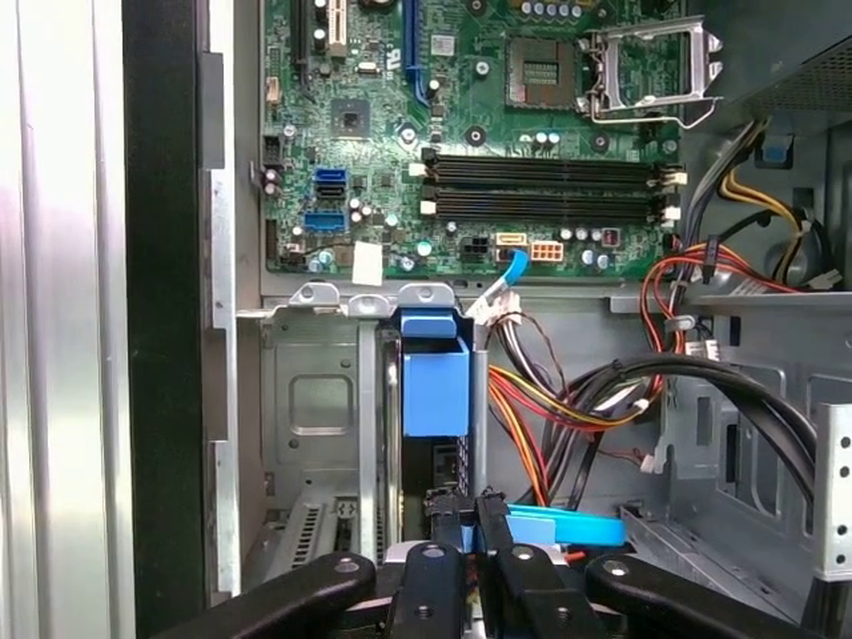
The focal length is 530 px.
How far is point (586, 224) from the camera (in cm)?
30.8
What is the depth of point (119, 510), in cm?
30.7
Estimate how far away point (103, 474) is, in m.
0.305
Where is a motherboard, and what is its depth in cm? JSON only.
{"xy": [430, 136], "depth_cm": 29.9}
